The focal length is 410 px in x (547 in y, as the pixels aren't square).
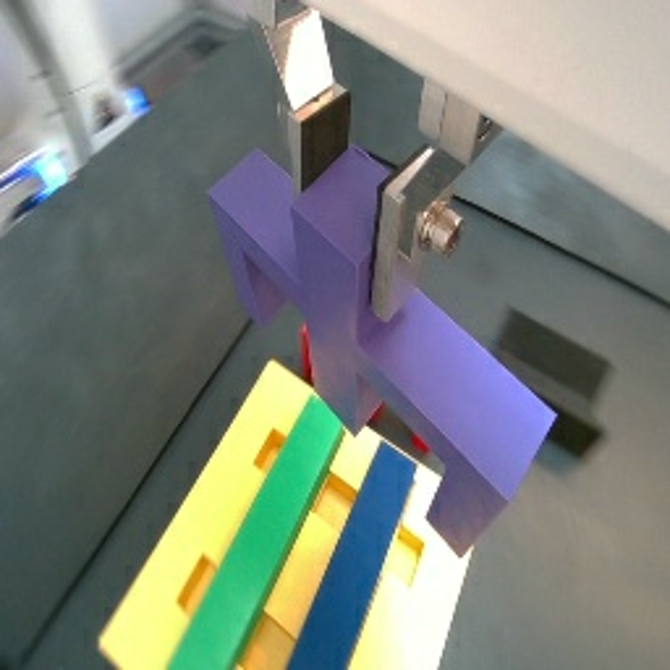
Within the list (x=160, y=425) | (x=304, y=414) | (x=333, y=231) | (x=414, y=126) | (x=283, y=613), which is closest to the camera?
(x=333, y=231)

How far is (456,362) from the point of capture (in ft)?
0.49

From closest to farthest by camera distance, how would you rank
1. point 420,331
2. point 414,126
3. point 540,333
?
point 420,331
point 540,333
point 414,126

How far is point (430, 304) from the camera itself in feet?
0.53

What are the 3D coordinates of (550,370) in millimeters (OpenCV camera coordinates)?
(262, 29, 477)

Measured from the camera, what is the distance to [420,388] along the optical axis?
14.7cm

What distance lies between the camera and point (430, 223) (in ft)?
0.37

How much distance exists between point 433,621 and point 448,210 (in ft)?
0.94

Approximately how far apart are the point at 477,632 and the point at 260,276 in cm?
31.5

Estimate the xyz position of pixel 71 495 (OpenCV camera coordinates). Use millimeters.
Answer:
(-235, 109, 374)

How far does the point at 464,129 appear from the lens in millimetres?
96

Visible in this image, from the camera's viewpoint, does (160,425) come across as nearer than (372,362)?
No

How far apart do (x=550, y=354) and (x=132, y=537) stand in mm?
477

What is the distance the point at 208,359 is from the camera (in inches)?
18.47

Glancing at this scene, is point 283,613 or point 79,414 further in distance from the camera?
point 79,414

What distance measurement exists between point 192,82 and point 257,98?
0.09 meters

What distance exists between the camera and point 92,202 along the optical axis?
0.40 m

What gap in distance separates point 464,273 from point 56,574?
1.715ft

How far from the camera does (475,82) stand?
0.223 ft

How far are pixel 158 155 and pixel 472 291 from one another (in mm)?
403

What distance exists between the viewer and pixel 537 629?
0.36m

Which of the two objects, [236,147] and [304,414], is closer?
[304,414]

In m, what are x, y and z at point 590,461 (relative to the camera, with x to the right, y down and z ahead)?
(0.283, 0.100, 0.437)
